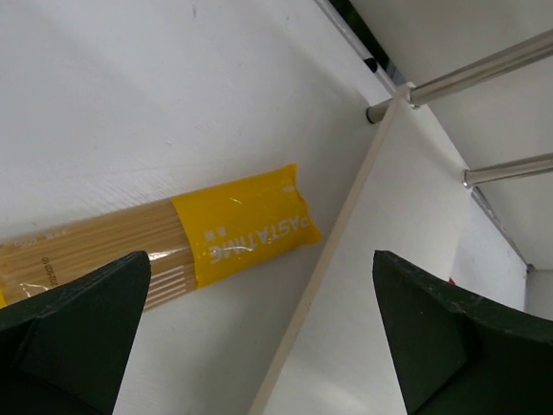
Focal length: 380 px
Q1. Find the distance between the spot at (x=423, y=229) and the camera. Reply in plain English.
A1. About 469 millimetres.

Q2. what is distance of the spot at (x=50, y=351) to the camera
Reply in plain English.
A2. 83 millimetres.

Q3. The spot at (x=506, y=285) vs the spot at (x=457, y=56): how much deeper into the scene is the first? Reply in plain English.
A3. 217 millimetres farther.

